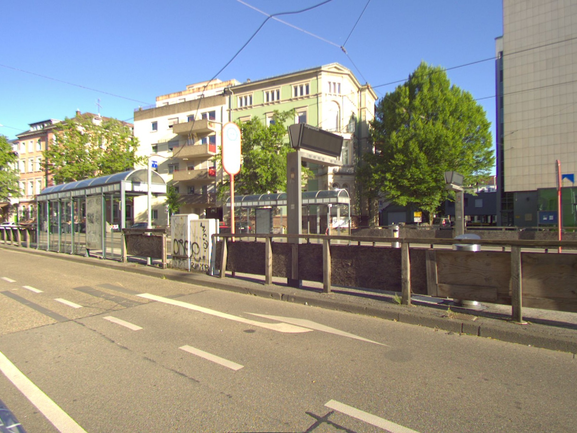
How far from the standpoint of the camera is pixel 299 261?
6.97 metres

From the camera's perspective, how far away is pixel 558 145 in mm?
32492

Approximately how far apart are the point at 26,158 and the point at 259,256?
6676 cm

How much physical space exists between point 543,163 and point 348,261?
34779mm

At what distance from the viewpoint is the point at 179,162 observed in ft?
142

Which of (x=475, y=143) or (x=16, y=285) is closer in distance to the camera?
(x=16, y=285)

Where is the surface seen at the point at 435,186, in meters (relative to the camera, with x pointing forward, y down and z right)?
(29.80, -2.41, 11.86)

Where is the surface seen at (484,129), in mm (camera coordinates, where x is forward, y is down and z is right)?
(32321, -7386, 17003)

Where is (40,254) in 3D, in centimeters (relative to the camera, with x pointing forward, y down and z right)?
(1456, 157, -1040)

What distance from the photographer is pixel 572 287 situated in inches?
175

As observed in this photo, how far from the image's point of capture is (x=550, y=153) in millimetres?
32792

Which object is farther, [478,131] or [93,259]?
[478,131]

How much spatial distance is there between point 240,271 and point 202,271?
130 centimetres

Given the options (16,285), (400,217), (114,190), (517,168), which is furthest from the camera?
(400,217)

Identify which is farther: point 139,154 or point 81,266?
point 139,154

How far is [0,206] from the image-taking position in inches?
2392

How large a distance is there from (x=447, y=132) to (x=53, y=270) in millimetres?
27385

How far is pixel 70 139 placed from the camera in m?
43.1

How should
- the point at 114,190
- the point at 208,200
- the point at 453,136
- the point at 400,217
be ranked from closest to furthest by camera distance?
1. the point at 114,190
2. the point at 453,136
3. the point at 208,200
4. the point at 400,217

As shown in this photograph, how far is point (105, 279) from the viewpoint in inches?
352

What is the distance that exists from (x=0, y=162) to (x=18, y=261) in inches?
2034

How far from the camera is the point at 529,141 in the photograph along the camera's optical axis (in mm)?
33762

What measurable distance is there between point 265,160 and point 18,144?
52.6 metres
